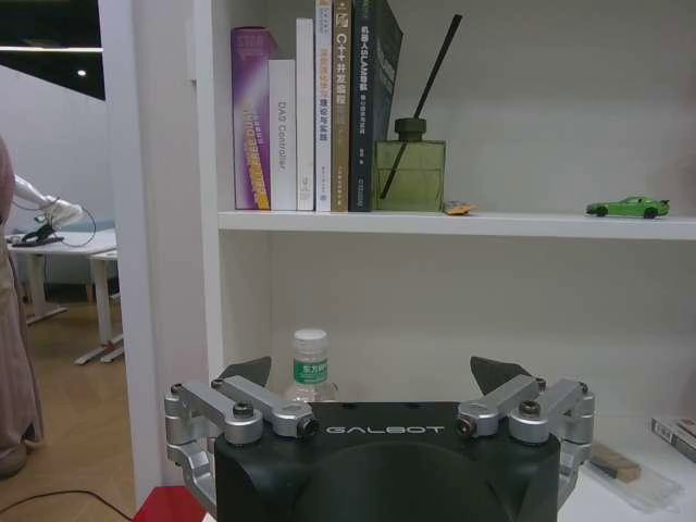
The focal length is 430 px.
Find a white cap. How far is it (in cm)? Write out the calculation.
Pixel: (310, 342)
Edges: (294, 342), (327, 342)
Span in pixels = 327 - 294 = 33 px
True span ≈ 3.9 cm
Depth = focal length × true span / span in pixels = 430 × 3.9 / 33 = 50.8 cm
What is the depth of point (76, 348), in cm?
297.8
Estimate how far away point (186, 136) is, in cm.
68.8
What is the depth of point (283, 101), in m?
0.49
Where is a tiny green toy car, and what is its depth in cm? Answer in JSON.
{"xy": [644, 207], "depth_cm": 48.8}
